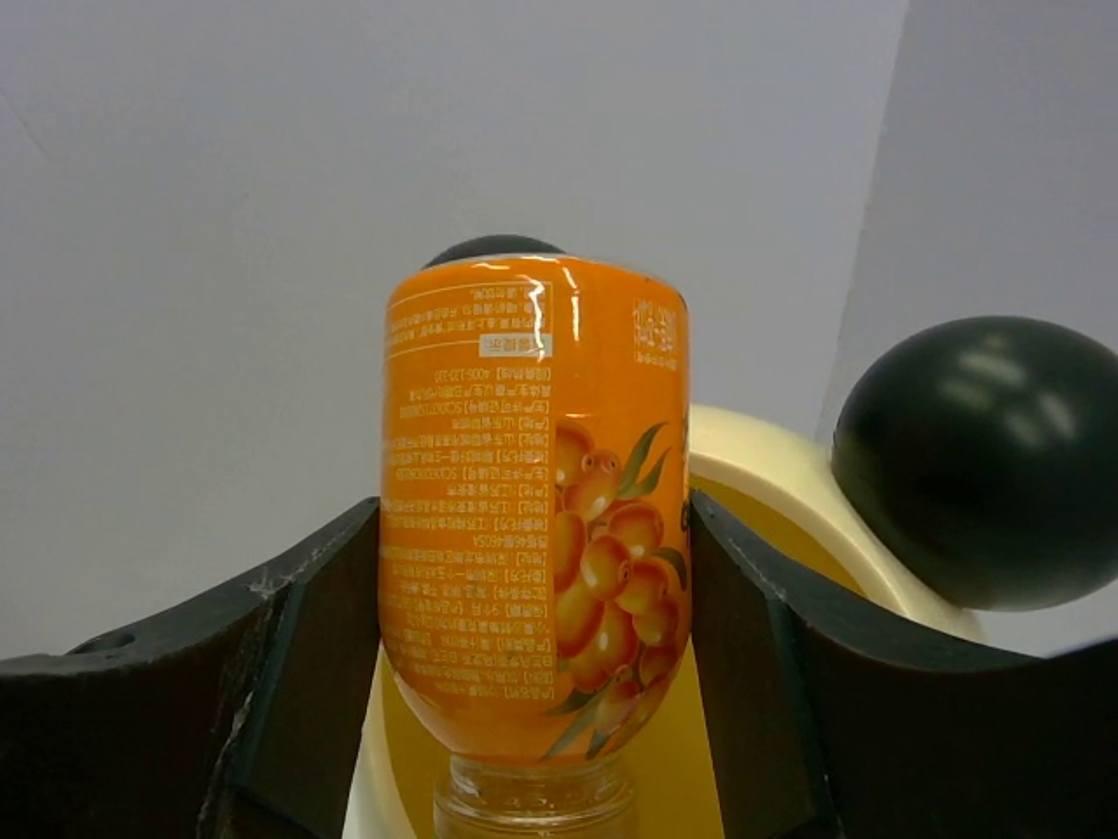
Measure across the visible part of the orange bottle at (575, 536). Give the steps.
Real span ≈ 5.6 cm
Opposite edges: (380, 538), (686, 535)
Span in the image = √((686 − 380)² + (538 − 535)²) = 306 px
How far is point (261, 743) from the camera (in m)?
0.08
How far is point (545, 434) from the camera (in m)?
0.12
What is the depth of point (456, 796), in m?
0.12
